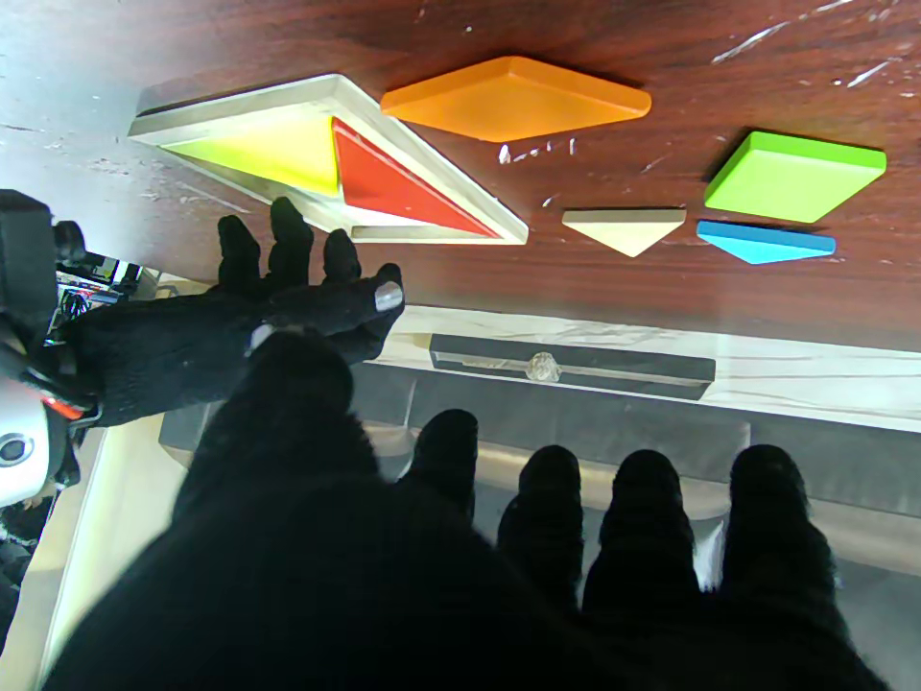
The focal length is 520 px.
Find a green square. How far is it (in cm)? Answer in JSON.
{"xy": [789, 176], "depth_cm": 19.5}
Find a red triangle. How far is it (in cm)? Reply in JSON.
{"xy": [383, 188], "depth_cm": 25.7}
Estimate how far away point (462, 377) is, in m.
0.711
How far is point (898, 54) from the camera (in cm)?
13.9
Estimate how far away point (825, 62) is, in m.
0.146
